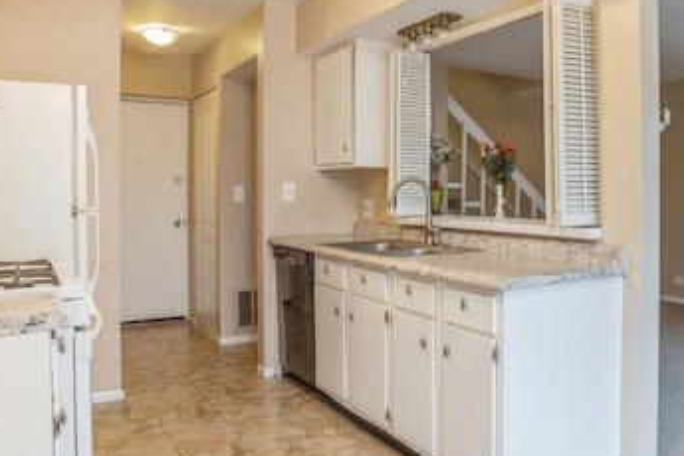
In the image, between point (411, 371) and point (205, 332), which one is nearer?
point (411, 371)

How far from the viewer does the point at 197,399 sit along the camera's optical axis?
378cm

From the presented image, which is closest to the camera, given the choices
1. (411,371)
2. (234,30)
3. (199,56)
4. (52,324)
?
(52,324)

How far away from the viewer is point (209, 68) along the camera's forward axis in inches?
216

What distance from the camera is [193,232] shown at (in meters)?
6.04

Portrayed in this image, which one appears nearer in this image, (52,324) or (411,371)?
(52,324)

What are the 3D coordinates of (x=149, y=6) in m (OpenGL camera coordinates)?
(-1.28, 1.50, -4.44)

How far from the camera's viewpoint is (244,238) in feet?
17.3

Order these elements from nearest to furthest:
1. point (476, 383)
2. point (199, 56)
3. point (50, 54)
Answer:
point (476, 383) < point (50, 54) < point (199, 56)

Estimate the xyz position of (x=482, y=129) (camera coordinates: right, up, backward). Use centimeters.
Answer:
(90, 62, -391)

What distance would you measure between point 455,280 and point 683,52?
4.28 m

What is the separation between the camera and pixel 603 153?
2484 millimetres

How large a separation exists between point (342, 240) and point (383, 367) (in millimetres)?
1312

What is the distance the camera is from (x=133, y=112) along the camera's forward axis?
5909 millimetres

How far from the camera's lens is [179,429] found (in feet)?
10.8

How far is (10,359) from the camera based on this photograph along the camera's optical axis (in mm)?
1515

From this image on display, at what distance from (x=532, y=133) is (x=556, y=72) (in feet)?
1.61

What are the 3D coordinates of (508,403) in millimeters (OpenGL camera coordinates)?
(607, -635, -2210)

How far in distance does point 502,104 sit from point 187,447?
2587 millimetres

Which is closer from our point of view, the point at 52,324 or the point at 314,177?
the point at 52,324

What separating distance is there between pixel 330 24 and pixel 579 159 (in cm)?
194

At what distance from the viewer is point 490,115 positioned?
3.85 metres

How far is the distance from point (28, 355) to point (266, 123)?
2856 mm
